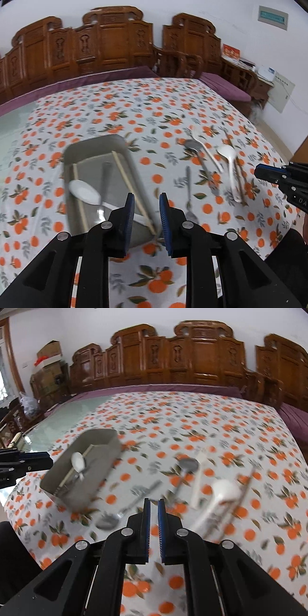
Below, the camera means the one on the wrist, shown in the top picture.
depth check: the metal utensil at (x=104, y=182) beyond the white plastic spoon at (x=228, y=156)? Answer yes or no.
No
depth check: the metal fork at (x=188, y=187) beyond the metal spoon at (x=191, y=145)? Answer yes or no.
No
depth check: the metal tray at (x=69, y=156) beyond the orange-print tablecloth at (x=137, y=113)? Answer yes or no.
No
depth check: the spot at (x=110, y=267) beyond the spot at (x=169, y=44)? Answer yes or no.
No
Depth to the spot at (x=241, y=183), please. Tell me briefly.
294 mm.
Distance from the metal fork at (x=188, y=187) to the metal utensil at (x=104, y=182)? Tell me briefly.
Around 165 mm.
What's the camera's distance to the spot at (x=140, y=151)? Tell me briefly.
Looks like 328 mm.
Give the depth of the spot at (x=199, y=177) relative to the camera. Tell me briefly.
294 mm, roughly.
